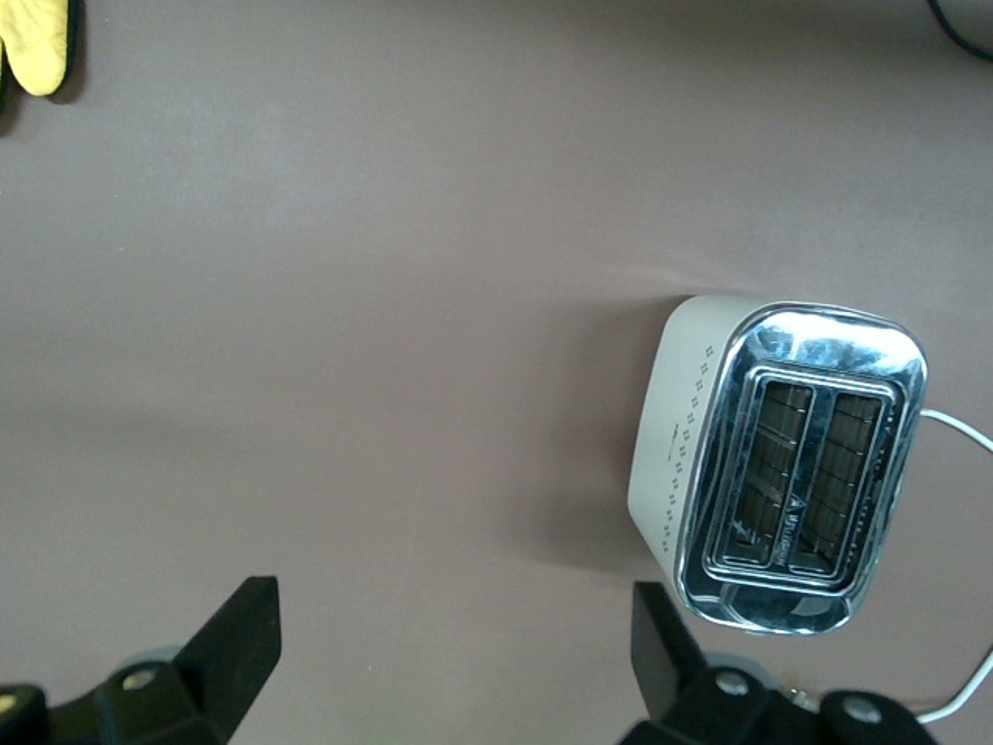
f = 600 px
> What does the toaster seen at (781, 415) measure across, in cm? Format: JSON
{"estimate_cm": 21.1}
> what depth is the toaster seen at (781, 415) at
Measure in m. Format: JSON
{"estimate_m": 0.445}
